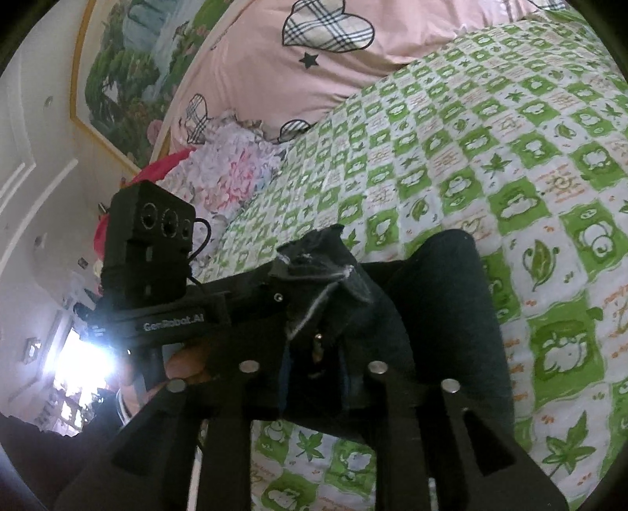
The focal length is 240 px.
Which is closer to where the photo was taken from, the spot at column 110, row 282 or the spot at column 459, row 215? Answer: the spot at column 110, row 282
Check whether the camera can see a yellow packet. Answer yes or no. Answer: no
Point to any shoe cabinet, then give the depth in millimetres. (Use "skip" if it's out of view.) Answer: skip
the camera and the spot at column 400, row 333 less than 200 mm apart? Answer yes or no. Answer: yes
